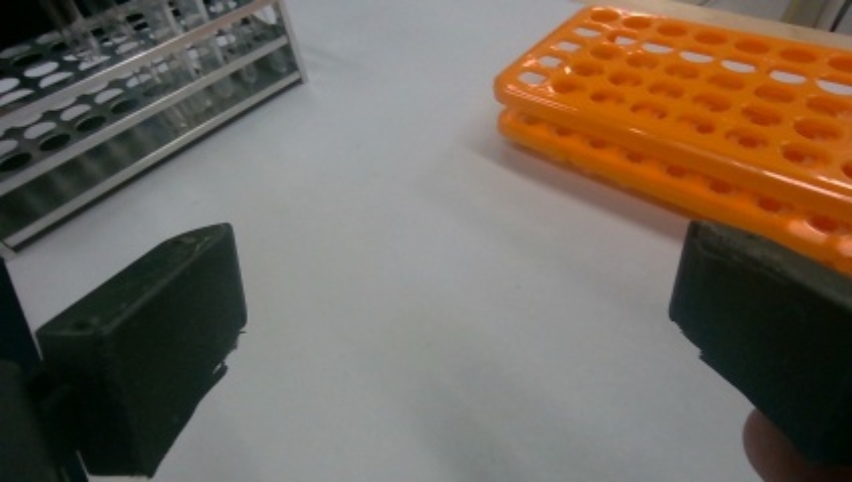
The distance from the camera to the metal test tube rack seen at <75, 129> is 27.4cm.
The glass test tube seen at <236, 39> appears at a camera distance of 32.2cm.
